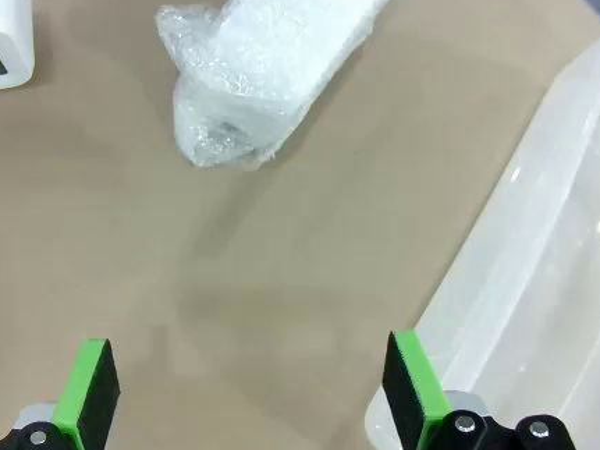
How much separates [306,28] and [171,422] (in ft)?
0.675

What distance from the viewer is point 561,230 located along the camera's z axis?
1.056 ft

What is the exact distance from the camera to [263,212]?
10.75 inches

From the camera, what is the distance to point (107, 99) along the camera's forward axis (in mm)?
257

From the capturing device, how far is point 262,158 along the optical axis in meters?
0.259

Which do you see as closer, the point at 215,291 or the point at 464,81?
the point at 215,291

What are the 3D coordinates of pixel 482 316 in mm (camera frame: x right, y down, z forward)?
(75, 37, 197)

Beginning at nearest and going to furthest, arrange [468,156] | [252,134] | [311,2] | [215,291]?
[311,2] < [252,134] < [215,291] < [468,156]

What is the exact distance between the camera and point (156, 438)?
246 mm

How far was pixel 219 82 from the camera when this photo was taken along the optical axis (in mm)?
195

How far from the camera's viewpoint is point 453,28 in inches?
12.59

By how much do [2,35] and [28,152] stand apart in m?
0.072

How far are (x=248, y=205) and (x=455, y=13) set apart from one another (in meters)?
0.200

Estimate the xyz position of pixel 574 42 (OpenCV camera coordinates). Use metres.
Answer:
(0.226, -0.143, 0.352)

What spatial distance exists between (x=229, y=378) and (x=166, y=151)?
12.6 cm

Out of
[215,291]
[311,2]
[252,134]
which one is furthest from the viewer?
[215,291]

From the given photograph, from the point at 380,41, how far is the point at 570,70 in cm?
13.5

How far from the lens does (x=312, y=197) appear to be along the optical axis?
28.1 centimetres

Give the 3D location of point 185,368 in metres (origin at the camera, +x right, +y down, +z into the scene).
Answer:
(-0.058, 0.075, 0.254)

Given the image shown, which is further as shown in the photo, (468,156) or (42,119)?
(468,156)

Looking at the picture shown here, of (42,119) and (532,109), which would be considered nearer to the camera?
(42,119)

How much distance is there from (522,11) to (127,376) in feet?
1.204

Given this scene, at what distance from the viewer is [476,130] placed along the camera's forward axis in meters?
0.314
